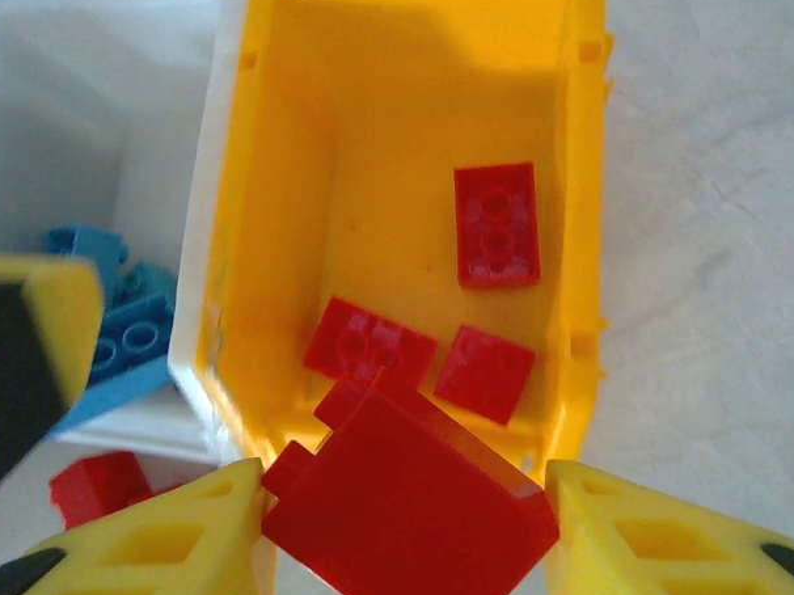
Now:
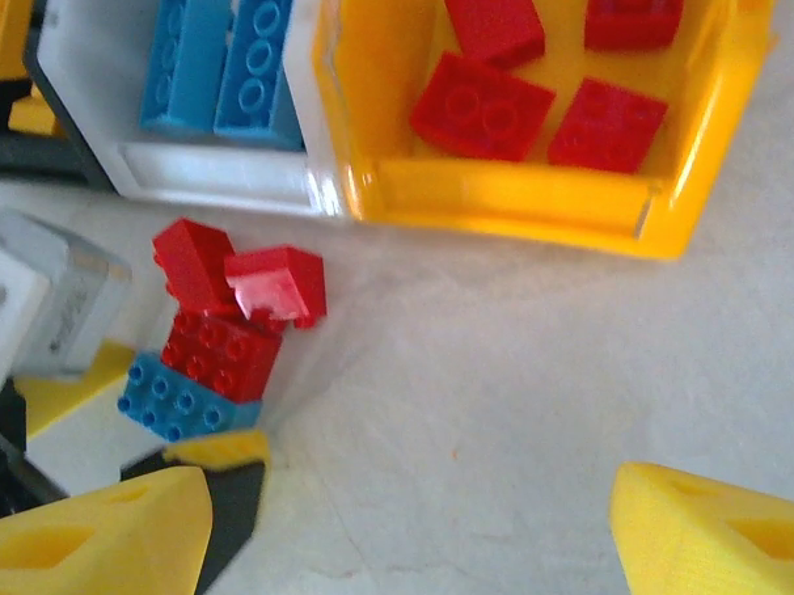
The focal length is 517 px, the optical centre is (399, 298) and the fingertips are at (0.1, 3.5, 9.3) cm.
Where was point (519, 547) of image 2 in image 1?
out of view
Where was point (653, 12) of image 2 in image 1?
[515, 269]
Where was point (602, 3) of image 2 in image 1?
[470, 258]
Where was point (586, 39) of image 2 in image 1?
[460, 281]
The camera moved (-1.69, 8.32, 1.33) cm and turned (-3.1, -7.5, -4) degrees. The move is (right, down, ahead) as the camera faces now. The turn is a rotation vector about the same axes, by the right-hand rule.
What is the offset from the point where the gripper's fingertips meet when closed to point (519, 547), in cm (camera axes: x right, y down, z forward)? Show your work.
Match in image 1: out of view, so can't triangulate
Estimated depth: about 20.3 cm
Right of the camera = (x - centre x) * depth / focal length = (519 - 399) * 20.3 / 517 = 4.7 cm
Down from the camera = (y - centre y) * depth / focal length = (547 - 298) * 20.3 / 517 = 9.8 cm
Offset = (right, down, depth) - fingertips = (4.7, 9.8, 20.3) - (0.1, 3.5, 9.3) = (4.6, 6.3, 11.0) cm
Between the fingers? no
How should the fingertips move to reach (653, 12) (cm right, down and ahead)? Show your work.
Match in image 1: (515, 269)
Lens distortion: small
With the camera's turn undone = (515, 269) rotated by (3.1, 7.5, 4) degrees = (592, 250)
Parallax in y = 250 - 12 = 238 px
Pixels from centre = 250 - 298 = -48 px
Depth = (focal length * move down - pixels from centre * move ahead) / parallax = (517 * 8.32 - (-48) * 1.33) / 238 = (4301.44 - (-63.84)) / 238 = 4365.28 / 238 = 18.3 cm
Right of the camera: about 9.1 cm
Down from the camera: about -10.3 cm
Offset = (right, down, depth) - fingertips = (9.1, -10.3, 18.3) - (0.1, 3.5, 9.3) = (9.0, -13.8, 9.0) cm
Between the fingers? no
